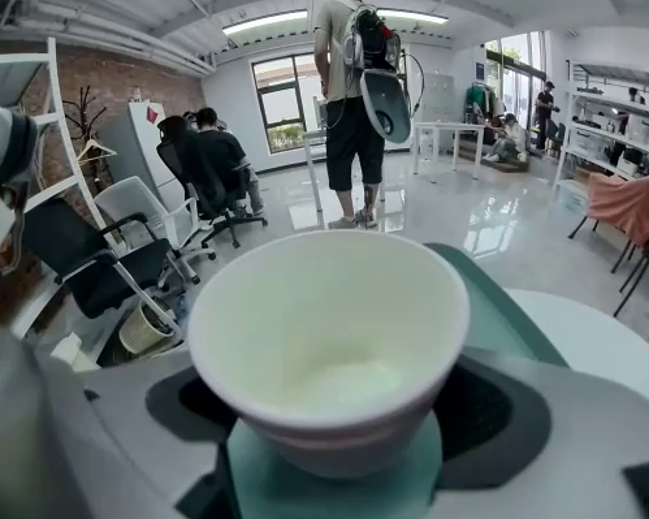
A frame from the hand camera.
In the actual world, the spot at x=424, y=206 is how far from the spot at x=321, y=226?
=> 107.1 centimetres.
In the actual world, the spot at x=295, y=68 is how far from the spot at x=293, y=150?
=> 183.4 centimetres.
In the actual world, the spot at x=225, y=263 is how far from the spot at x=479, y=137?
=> 325.2 centimetres.
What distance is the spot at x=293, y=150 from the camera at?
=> 408.3 centimetres.
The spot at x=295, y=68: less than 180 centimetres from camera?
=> No.
